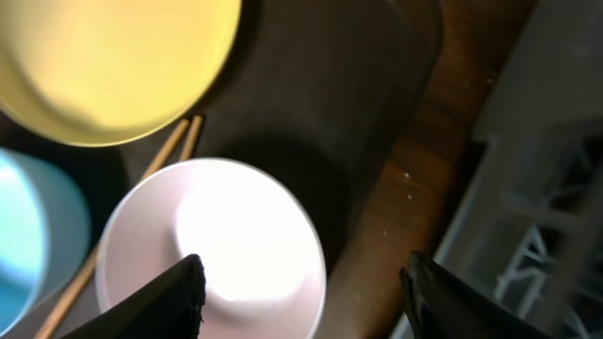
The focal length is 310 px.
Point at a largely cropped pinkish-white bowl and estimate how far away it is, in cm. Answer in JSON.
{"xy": [210, 208], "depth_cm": 19.1}
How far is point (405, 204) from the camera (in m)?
0.19
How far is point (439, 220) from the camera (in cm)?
18.6
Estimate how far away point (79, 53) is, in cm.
20.9
